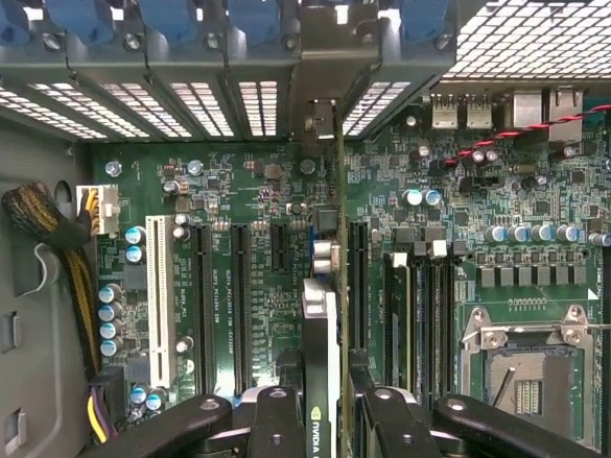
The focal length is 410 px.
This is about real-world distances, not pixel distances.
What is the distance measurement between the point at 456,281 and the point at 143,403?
0.178 m

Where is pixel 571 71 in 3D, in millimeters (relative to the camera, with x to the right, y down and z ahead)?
(117, -69, 180)

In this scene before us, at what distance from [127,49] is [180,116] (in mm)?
55

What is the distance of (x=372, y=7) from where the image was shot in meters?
0.105

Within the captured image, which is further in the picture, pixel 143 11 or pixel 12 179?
pixel 12 179

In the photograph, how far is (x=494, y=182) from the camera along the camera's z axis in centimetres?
21.6

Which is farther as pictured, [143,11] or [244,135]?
[244,135]

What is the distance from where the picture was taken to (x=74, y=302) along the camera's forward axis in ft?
0.650

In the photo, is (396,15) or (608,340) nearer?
(396,15)

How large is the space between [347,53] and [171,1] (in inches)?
1.77

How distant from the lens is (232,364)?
0.716ft

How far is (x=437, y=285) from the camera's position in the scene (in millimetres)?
221

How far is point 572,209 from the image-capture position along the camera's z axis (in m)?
0.229

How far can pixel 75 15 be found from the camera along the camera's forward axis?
0.093m

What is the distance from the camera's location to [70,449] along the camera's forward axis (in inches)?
7.63

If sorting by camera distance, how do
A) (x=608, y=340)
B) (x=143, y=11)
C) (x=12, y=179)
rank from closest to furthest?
(x=143, y=11) < (x=12, y=179) < (x=608, y=340)

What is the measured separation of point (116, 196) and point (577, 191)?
24.9 centimetres

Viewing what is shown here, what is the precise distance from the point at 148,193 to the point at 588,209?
0.241 metres

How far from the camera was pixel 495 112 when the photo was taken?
210mm

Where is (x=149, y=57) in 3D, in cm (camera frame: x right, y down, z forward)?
(-4.0, -4.4, 10.5)

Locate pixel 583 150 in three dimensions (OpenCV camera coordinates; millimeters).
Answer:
(154, -43, 227)

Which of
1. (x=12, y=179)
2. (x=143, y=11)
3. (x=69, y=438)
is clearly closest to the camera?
(x=143, y=11)
